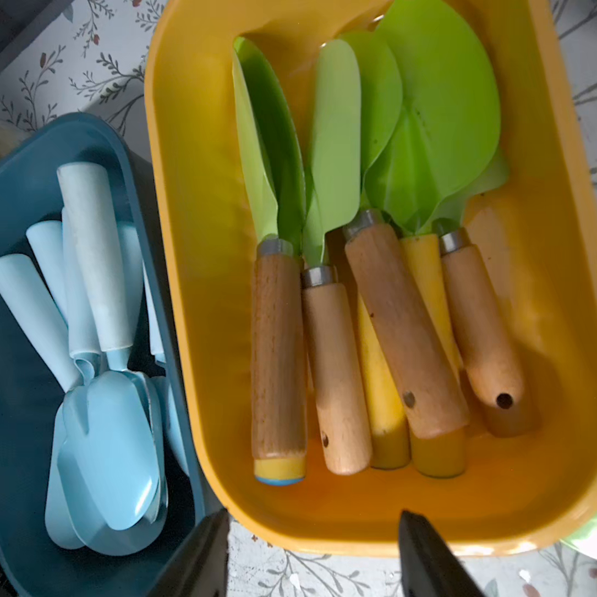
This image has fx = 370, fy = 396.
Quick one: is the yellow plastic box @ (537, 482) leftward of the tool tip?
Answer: no
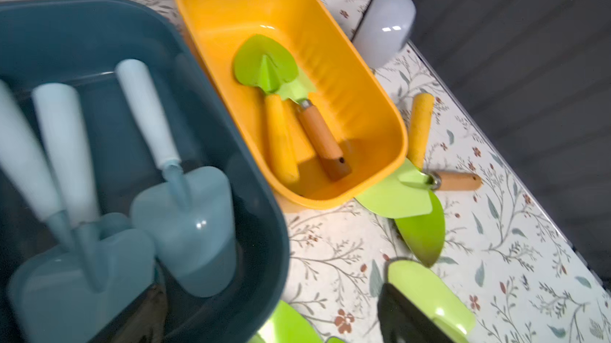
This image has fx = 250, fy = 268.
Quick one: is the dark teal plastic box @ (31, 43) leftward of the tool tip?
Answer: yes
